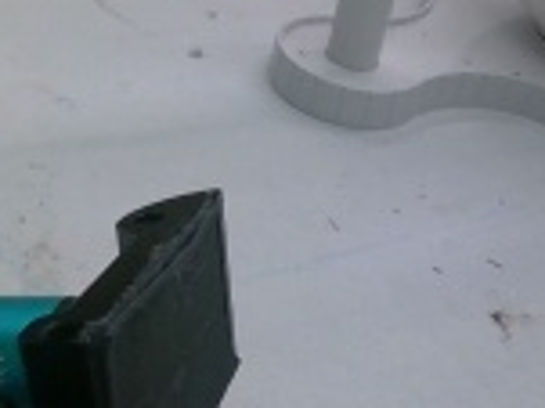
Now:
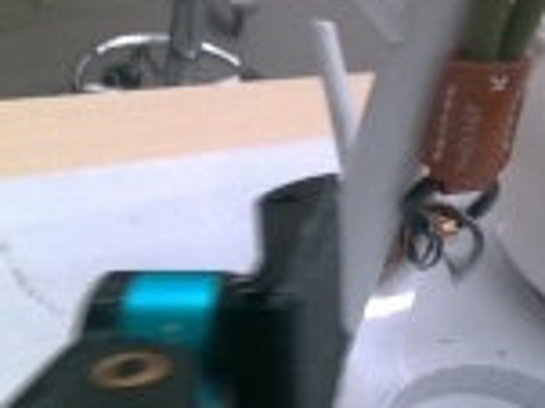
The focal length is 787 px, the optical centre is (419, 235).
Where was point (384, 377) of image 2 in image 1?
[412, 74]
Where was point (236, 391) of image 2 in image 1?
on the gripper
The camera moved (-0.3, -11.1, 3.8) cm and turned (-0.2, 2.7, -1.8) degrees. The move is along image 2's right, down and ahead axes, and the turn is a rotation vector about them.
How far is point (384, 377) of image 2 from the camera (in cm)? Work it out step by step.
In image 1: (412, 74)
Lens distortion: small
Corrected for the turn = (412, 74) rotated by (0.2, -2.7, 1.8) degrees = (380, 70)
Shift in y = 70 - 377 = -307 px
Pixels from centre = 70 - 235 = -165 px
Depth = (focal length * move down - pixels from centre * move ahead) / shift = (787 * (-11.1) - (-165) * 3.8) / (-307) = (-8735.7 - (-627)) / (-307) = -8108.7 / (-307) = 26.4 cm
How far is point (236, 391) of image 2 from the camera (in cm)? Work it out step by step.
In image 1: it moves with the camera, so can't triangulate
Depth ~ 8.4 cm
